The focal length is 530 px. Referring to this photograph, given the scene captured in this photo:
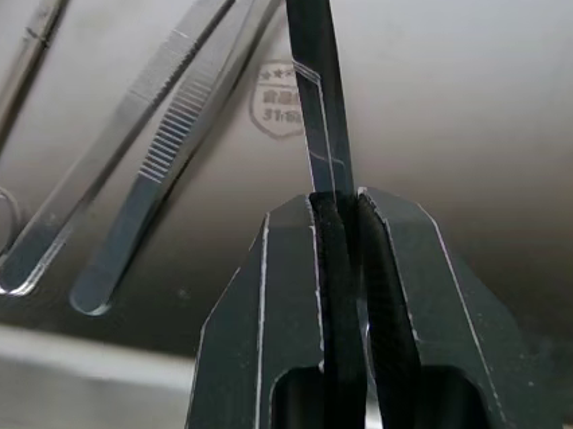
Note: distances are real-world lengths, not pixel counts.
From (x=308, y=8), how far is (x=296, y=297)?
54 millimetres

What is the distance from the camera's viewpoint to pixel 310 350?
2.40 inches

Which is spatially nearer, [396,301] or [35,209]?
[396,301]

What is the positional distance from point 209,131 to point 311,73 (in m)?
0.059

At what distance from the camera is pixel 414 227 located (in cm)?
7.7

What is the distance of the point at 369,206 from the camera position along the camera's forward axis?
8.6 centimetres

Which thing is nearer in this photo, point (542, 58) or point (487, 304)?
point (487, 304)

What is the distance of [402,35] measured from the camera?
0.488 feet

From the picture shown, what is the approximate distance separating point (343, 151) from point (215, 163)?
0.181 ft

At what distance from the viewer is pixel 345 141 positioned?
97 millimetres

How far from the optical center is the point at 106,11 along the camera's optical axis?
0.167 m

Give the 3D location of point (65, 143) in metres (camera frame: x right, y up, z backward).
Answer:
(-0.066, 0.021, -0.155)

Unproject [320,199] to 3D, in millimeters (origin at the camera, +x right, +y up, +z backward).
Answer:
(6, 3, -94)

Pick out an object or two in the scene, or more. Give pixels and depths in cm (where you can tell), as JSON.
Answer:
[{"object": "thin steel instrument", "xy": [308, 30], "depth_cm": 9.3}, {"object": "tray floor", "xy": [525, 59]}]

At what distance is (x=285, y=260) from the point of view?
7.3 cm

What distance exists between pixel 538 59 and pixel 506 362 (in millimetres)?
111

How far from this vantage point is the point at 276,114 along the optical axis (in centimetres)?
14.6

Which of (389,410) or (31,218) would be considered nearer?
(389,410)
